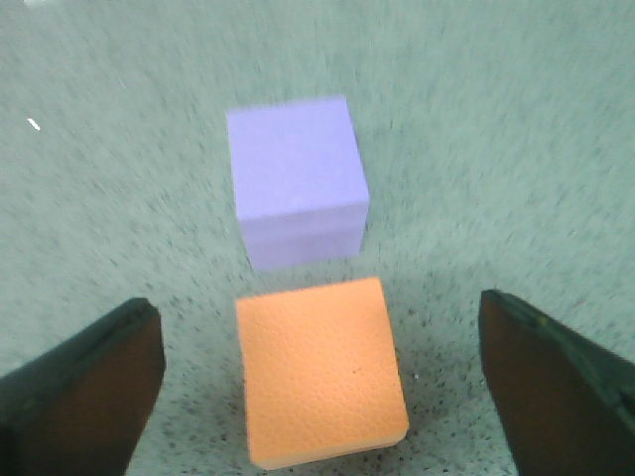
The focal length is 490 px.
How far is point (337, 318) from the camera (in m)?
0.191
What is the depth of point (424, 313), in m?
0.255
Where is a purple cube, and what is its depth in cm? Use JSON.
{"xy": [297, 182], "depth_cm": 22.2}
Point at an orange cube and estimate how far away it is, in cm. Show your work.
Position in the image: (319, 383)
Endpoints: (245, 386), (397, 361)
Span in the image = √((397 - 245)² + (386 - 361)²) = 154 px
Physical span ≈ 5.7 cm
Distance = focal length × physical span / span in the image = 490 × 5.7 / 154 = 18.1 cm
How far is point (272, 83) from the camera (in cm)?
32.9
